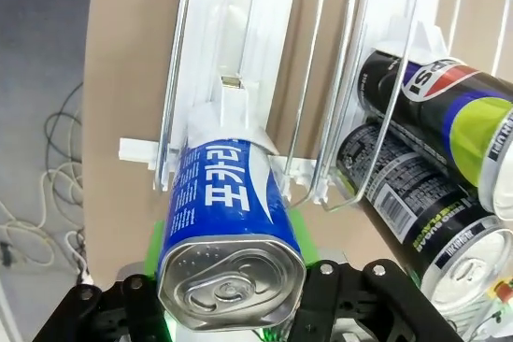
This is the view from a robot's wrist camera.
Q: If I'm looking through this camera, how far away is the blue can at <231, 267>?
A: approx. 107 mm
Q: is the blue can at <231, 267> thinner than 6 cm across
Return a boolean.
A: true
